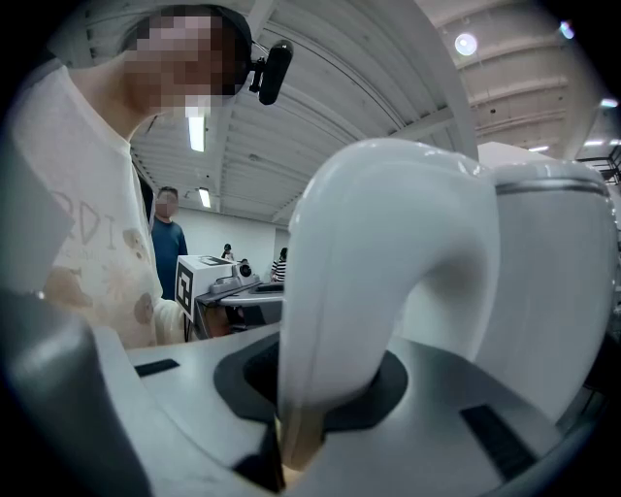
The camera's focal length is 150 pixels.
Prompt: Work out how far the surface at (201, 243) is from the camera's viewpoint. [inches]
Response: 172.1 inches

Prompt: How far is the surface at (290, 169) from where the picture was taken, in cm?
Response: 262.9 centimeters

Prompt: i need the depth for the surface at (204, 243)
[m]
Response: 4.416 meters

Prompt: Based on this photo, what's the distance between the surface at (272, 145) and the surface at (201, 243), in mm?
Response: 4262 millimeters

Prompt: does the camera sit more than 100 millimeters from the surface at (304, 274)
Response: no

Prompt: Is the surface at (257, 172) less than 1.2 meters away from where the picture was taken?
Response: no

